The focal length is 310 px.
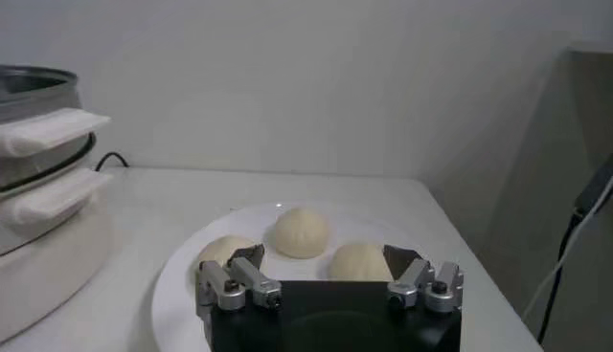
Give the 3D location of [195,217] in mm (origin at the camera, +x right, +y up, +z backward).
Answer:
(-185, -65, -508)

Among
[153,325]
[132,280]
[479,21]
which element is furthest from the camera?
[479,21]

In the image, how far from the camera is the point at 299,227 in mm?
418

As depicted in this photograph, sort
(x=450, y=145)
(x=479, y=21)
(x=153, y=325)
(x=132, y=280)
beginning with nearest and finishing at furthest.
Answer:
(x=153, y=325), (x=132, y=280), (x=479, y=21), (x=450, y=145)

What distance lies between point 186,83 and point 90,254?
0.34m

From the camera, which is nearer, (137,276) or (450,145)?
(137,276)

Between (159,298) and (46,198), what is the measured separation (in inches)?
5.59

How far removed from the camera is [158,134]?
0.62 meters

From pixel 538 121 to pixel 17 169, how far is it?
0.75m

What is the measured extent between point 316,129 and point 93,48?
423mm

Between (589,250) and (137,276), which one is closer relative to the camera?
(137,276)

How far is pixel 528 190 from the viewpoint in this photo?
2.125 ft

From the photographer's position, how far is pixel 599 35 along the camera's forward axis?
1.695 feet

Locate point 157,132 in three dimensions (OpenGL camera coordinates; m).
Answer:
(-0.300, 0.088, -0.614)

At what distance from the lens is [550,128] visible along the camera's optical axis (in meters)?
0.59

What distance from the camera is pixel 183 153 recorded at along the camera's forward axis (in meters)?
0.63

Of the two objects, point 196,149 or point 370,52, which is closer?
point 370,52

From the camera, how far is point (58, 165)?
0.982 feet

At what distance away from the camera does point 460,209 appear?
2.203ft

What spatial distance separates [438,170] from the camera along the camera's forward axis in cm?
63.4

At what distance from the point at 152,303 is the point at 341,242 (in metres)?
0.26

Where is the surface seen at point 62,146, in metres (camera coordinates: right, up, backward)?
(-0.241, 0.030, -0.303)

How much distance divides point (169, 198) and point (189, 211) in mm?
61
